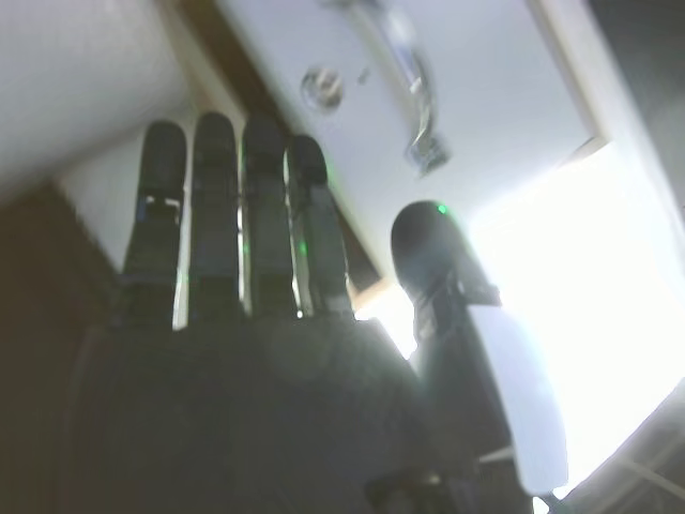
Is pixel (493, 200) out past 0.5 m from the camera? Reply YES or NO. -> NO
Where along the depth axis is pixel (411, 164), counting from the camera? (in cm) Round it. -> 28
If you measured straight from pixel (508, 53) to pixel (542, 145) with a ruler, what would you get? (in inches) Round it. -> 3
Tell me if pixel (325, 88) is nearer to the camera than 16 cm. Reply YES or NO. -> NO
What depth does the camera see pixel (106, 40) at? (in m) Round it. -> 0.26
